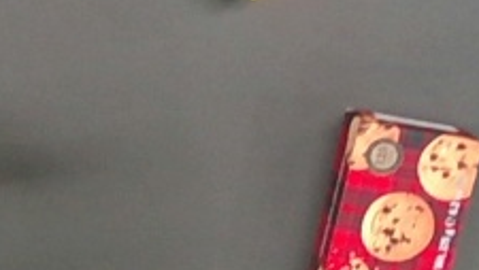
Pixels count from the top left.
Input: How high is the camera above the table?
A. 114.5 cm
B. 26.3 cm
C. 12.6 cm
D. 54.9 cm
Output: D
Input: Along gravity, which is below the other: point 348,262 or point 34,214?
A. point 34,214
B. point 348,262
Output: A
